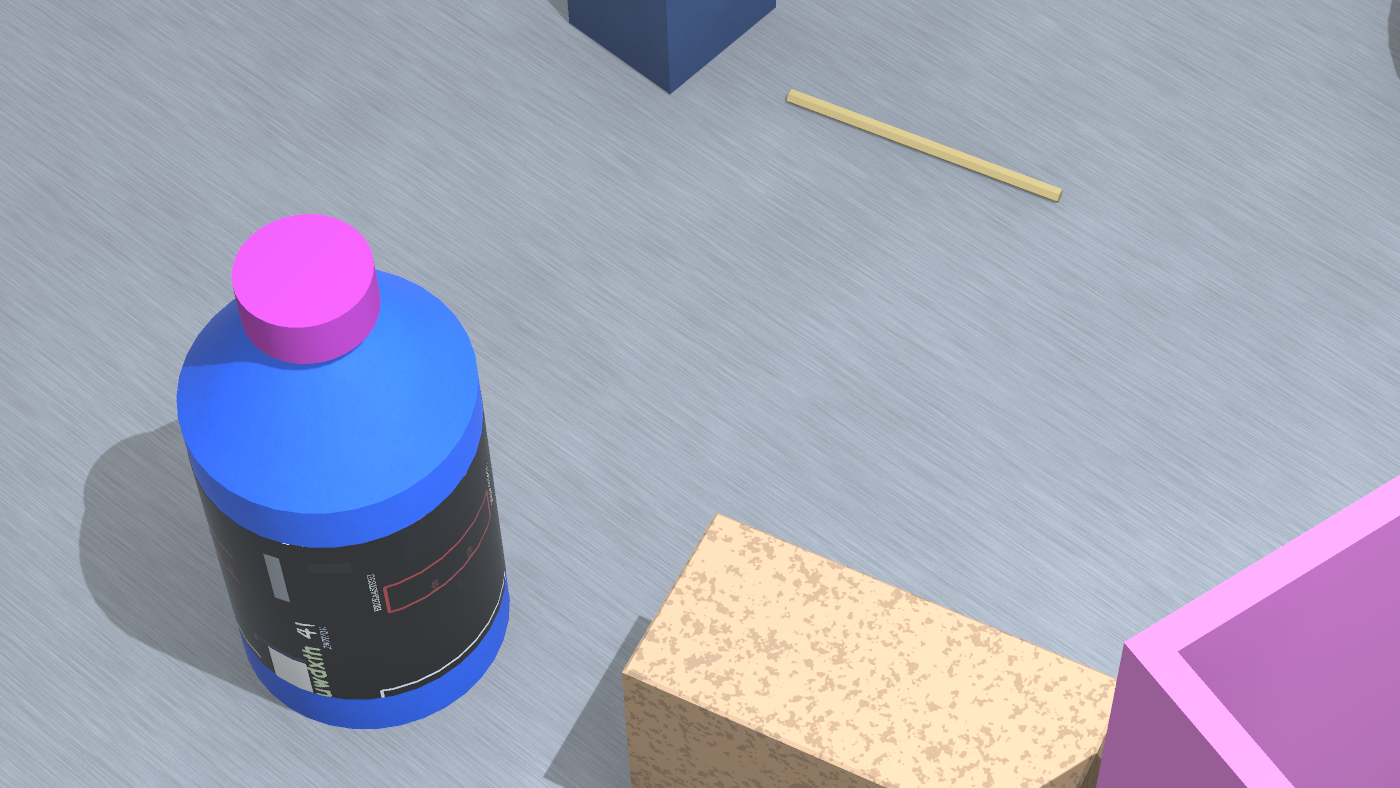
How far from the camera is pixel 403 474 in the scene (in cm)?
64.8

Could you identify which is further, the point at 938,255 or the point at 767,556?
the point at 938,255

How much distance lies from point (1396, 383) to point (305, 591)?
0.961ft

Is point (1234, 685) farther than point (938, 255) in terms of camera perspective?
No

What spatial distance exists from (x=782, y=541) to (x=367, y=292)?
0.111 m

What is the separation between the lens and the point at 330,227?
63.6 centimetres

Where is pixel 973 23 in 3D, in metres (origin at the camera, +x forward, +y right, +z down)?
(0.852, 0.078, -0.105)

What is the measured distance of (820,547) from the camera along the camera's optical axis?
29.66 inches

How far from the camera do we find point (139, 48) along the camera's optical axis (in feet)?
2.798

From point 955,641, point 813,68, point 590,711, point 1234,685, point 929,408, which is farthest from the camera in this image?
point 813,68

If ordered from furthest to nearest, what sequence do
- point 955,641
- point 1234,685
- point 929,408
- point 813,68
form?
1. point 813,68
2. point 929,408
3. point 955,641
4. point 1234,685

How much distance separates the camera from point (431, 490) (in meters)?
0.657

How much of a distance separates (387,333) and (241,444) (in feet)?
0.130

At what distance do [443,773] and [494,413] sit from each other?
0.105 m

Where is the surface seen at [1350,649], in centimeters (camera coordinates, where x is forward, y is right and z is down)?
(59.4, 12.9, 5.1)

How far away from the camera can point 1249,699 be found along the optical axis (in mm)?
581

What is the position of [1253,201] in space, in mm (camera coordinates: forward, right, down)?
(813, 150, -52)

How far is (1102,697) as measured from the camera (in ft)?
2.116

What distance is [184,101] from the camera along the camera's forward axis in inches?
33.12

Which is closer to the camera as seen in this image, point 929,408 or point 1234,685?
point 1234,685

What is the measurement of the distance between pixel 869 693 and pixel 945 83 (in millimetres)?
248

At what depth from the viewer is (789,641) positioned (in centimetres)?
65.4
